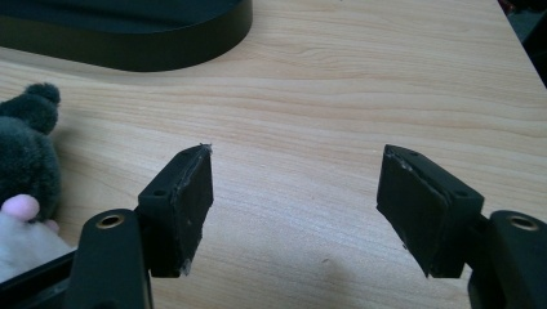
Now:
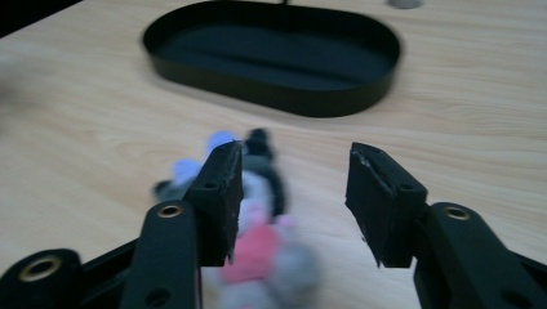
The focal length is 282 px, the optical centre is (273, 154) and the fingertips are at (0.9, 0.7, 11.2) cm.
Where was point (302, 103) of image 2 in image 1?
[128, 54]
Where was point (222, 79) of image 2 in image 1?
[14, 26]
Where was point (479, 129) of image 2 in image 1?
[330, 72]
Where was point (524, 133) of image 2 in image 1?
[374, 74]
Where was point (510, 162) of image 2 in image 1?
[356, 105]
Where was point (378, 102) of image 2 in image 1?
[225, 50]
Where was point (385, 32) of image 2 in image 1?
out of view
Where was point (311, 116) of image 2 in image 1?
[141, 70]
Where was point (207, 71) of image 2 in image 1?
out of view
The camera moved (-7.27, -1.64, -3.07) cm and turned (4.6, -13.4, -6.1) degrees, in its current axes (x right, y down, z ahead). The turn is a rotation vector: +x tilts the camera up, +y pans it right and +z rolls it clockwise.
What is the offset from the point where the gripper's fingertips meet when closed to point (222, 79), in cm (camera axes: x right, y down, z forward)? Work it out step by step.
In image 1: (14, 26)
Lens distortion: small
Corrected for the turn = (14, 26) rotated by (-4.6, 13.4, 6.1) degrees = (132, 51)
Disparity in x = 132 - 222 = -90 px
Pixels from centre = 132 - 273 = -141 px
Depth = (focal length * move right - pixels from centre * move ahead) / disparity = (282 * (-7.27) - (-141) * (-3.07)) / (-90) = (-2050.14 - 432.87) / (-90) = -2483.01 / (-90) = 27.6 cm
Right of the camera = (x - centre x) * depth / focal length = (222 - 273) * 27.6 / 282 = -5.0 cm
Down from the camera = (y - centre y) * depth / focal length = (79 - 154) * 27.6 / 282 = -7.3 cm
From the fingertips = (right, down, depth) - fingertips = (-5.0, -7.3, 27.6) - (0.9, 0.7, 11.2) = (-5.9, -8.0, 16.4) cm
If I closed now, would that point be between the fingertips? no
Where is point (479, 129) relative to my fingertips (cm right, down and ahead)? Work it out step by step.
In image 1: (330, 72)
Lens distortion: small
Corrected for the turn = (330, 72) rotated by (-4.6, 13.4, 6.1) degrees = (409, 101)
Disparity in x = 409 - 479 = -70 px
Pixels from centre = 409 - 273 = 136 px
Depth = (focal length * move right - pixels from centre * move ahead) / disparity = (282 * (-7.27) - 136 * (-3.07)) / (-70) = (-2050.14 - (-417.52)) / (-70) = -1632.62 / (-70) = 23.3 cm
Right of the camera ≈ 17.3 cm
Down from the camera ≈ -2.1 cm
From the fingertips = (right, down, depth) - fingertips = (17.3, -2.1, 23.3) - (0.9, 0.7, 11.2) = (16.4, -2.8, 12.1) cm
If I closed now, would that point be between the fingertips? no
